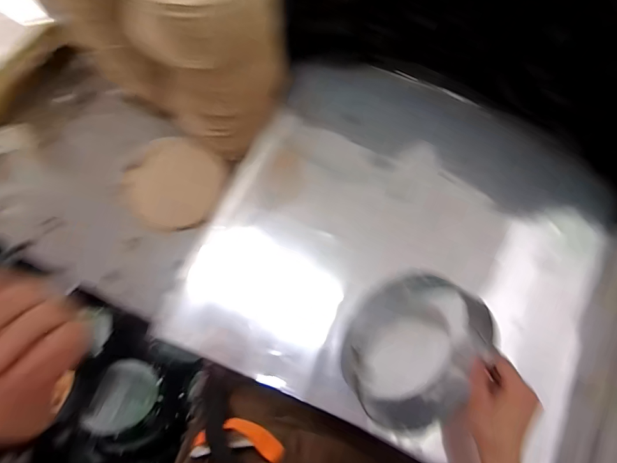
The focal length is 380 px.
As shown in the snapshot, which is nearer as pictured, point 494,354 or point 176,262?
point 494,354

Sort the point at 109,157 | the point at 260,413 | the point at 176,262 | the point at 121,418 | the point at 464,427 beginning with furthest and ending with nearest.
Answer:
the point at 121,418
the point at 109,157
the point at 176,262
the point at 260,413
the point at 464,427

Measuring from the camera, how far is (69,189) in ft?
2.148

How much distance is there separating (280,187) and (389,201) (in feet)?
0.583

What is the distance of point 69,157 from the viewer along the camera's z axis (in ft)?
2.214

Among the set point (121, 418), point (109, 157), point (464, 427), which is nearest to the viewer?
point (464, 427)

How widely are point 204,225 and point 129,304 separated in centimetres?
15.6

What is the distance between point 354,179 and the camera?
622 mm

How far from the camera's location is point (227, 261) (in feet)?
2.003

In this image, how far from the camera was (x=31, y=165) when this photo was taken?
0.668m

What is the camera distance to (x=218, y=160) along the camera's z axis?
1.960 feet

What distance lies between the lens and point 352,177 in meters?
0.623

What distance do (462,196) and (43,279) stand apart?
2.045 feet

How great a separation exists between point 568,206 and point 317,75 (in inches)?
17.89

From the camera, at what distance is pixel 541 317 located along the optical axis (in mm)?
520

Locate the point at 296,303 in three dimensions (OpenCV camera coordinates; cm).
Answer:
(-1.8, 11.7, 61.9)

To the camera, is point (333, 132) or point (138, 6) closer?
point (138, 6)

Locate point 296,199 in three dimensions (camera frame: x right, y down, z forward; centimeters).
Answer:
(-1.7, -5.3, 63.0)

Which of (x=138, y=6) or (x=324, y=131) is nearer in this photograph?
(x=138, y=6)

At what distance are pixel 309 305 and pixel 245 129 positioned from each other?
0.292 metres

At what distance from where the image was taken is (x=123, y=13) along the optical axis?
0.464m

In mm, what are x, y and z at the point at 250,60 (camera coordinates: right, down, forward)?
(-77, -232, 534)

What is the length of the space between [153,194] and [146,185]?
2.0 centimetres
